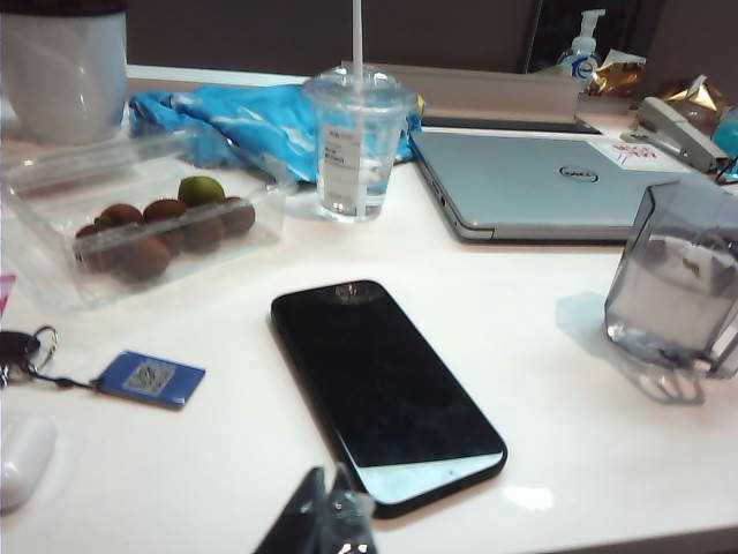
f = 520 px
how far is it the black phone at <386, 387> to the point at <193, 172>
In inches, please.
13.0 inches
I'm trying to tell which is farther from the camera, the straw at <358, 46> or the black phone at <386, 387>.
The straw
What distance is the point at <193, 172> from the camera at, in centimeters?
50.9 centimeters
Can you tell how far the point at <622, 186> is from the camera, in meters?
0.540 meters
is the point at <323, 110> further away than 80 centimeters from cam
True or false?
False
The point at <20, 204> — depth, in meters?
0.329 meters
